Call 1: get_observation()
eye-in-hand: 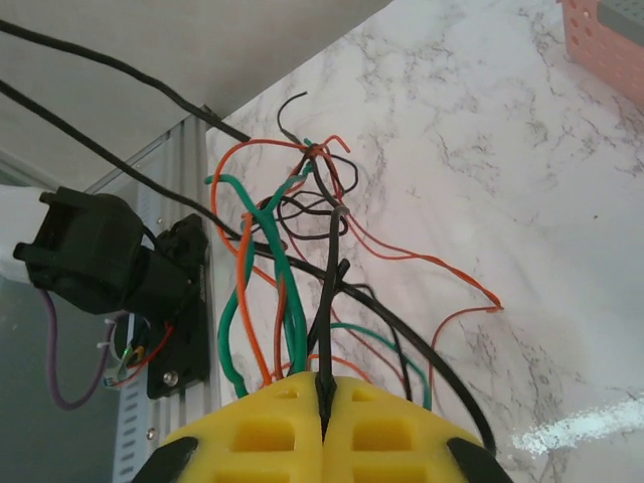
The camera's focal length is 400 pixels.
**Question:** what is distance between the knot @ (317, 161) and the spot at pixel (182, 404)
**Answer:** roughly 10.3 in

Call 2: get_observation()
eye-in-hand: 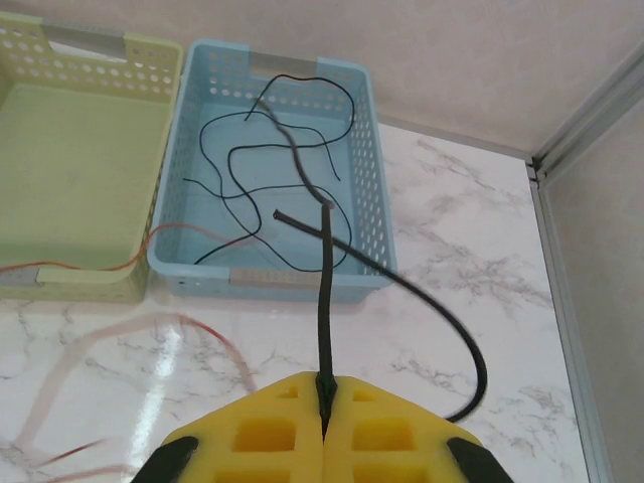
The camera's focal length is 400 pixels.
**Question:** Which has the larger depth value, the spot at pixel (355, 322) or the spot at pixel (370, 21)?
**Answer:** the spot at pixel (370, 21)

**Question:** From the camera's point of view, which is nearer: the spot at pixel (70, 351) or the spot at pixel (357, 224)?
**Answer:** the spot at pixel (70, 351)

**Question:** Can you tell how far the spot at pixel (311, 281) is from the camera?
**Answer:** roughly 13.0 in

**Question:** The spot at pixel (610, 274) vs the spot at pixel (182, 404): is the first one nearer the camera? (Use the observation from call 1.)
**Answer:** yep

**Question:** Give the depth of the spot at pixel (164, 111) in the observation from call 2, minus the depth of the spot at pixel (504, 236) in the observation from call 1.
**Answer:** 8.4 in

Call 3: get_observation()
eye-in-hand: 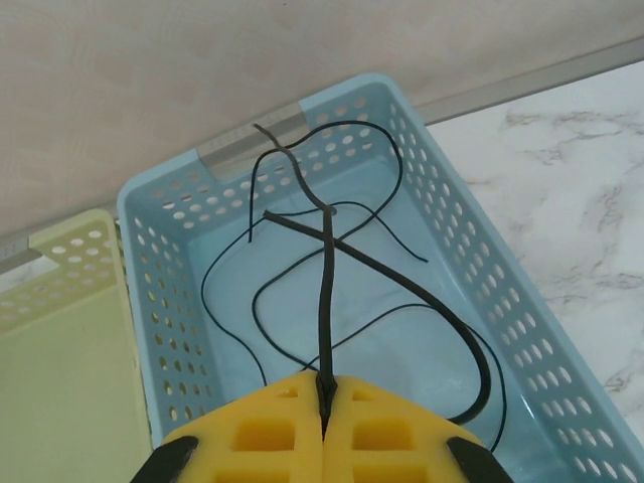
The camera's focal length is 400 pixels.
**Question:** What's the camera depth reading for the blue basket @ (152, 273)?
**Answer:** roughly 10.6 in

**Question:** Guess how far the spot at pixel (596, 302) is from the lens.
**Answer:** roughly 10.5 in

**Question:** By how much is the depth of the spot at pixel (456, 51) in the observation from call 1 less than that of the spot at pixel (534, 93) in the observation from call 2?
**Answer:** 6.4 in

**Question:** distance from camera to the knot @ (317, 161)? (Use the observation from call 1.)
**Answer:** roughly 15.8 in

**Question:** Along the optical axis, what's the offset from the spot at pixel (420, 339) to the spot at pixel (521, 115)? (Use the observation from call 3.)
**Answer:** roughly 2.4 in

